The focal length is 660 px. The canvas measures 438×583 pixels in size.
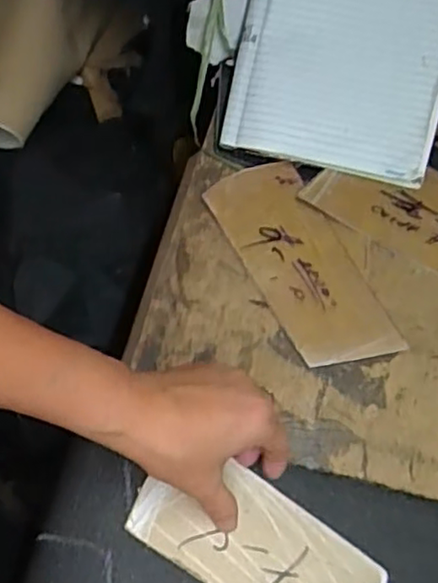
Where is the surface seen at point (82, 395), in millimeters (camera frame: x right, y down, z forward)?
(-68, 52, 325)

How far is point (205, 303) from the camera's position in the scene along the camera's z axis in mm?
468

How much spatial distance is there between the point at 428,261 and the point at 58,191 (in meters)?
0.374

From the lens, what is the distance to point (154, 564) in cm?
38.7

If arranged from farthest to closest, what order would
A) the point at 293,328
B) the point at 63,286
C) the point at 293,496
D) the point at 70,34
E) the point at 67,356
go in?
the point at 70,34, the point at 63,286, the point at 293,328, the point at 293,496, the point at 67,356

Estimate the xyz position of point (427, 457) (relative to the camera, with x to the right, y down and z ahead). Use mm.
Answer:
(133, 108, 434)

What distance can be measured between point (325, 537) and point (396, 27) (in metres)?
0.359

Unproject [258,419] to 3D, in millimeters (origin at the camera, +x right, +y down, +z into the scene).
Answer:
(21, 70, 357)

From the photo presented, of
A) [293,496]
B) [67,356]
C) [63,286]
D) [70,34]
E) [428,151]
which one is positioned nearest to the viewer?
[67,356]

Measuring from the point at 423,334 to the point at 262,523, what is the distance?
6.80 inches

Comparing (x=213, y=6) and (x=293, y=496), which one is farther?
(x=213, y=6)

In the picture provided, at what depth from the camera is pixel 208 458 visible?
0.344 metres

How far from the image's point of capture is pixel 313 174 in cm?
51.2

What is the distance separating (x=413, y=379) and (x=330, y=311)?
0.234 feet

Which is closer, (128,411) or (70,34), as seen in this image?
(128,411)

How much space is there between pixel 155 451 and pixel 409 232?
0.269 m

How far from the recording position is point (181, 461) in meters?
0.340

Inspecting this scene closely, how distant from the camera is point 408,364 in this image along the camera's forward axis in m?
0.459

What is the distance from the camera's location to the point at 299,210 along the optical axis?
1.635ft

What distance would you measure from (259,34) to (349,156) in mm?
111

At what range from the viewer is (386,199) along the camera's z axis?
0.506 metres

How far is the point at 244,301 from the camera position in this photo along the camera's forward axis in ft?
1.543

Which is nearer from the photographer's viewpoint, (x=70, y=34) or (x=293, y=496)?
(x=293, y=496)
